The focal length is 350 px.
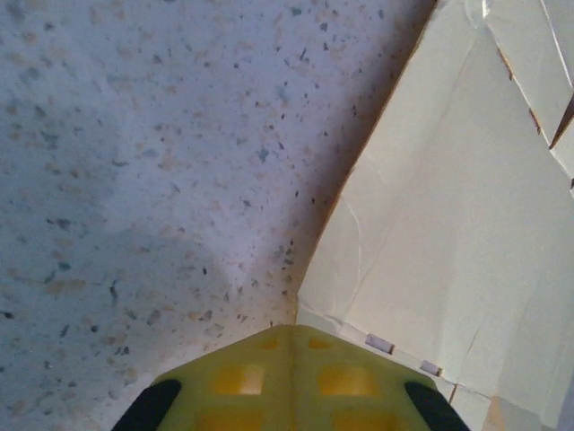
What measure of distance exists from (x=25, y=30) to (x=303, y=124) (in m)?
0.071

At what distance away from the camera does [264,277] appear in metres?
0.110

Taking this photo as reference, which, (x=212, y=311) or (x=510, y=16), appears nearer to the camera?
(x=212, y=311)

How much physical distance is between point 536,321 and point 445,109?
18.2cm

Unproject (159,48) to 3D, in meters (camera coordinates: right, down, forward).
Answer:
(-0.031, -0.040, 0.084)

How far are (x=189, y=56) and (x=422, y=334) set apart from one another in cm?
15.0

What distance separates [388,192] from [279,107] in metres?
0.057

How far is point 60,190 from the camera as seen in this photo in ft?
0.253

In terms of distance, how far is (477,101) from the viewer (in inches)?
6.40

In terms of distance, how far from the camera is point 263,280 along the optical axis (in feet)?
0.361

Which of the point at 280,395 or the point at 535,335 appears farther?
the point at 535,335

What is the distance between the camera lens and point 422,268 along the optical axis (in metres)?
0.155

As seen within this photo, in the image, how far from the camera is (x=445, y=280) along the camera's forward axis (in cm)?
16.7

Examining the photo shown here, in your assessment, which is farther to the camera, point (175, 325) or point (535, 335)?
point (535, 335)

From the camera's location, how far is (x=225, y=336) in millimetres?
105

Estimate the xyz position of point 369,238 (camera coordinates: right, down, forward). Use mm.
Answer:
(32, 9, 133)

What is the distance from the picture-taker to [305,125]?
0.111m

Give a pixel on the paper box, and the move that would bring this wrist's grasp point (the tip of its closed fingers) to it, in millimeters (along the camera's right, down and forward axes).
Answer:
(448, 224), offset (74, -30, 70)
